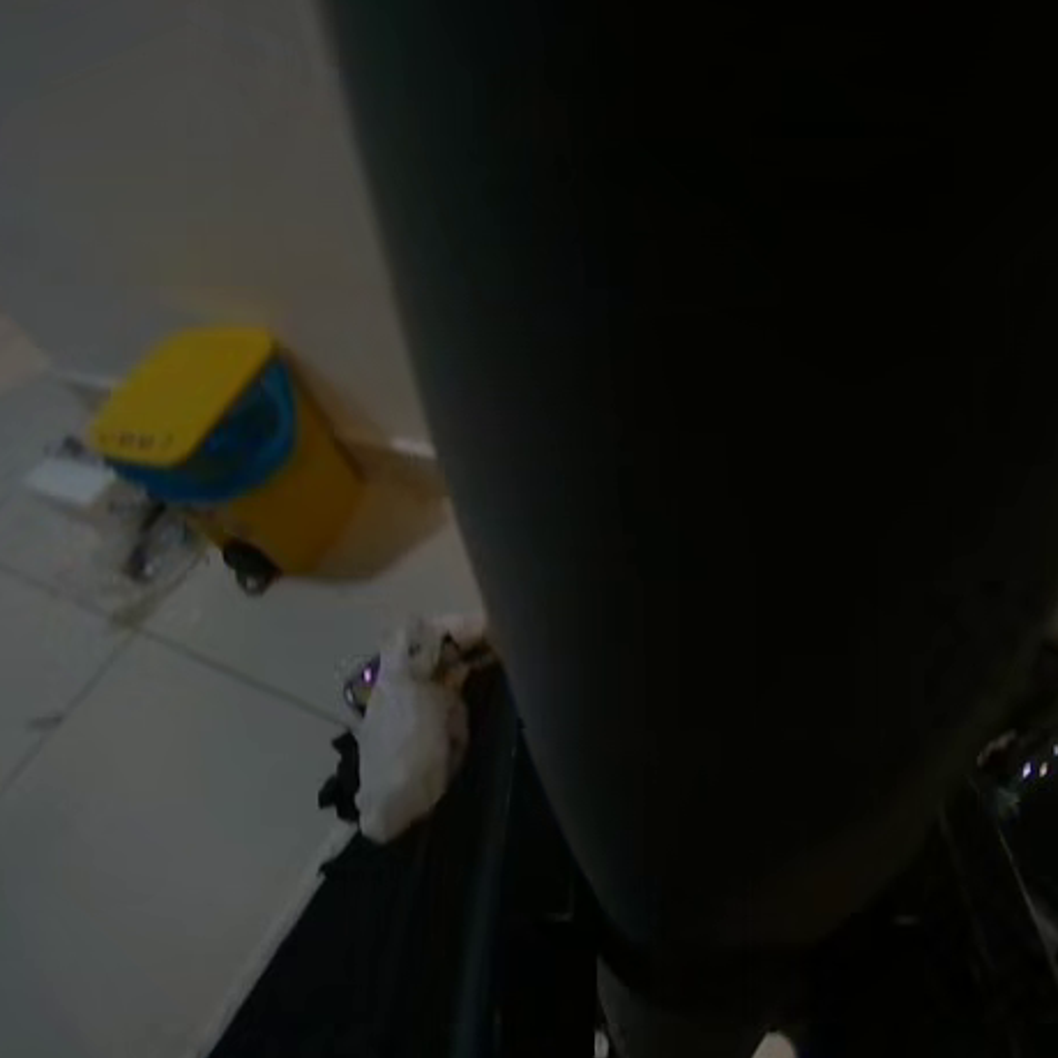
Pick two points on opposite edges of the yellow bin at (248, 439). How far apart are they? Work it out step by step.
Actual size ≈ 16.1 cm
Edge pixels: (187, 508), (299, 385)
Size in the image = √((299 - 187)² + (508 - 385)²) = 166 px
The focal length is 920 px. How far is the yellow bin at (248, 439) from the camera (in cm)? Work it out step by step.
Distance from the camera = focal length · actual size / size in the image = 920 · 16.1 / 166 = 89.2 cm
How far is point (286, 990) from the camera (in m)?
0.709
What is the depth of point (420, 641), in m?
0.770
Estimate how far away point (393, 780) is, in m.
0.688
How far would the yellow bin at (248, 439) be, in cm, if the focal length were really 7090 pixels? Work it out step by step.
Distance from the camera = focal length · actual size / size in the image = 7090 · 16.1 / 166 = 687.6 cm
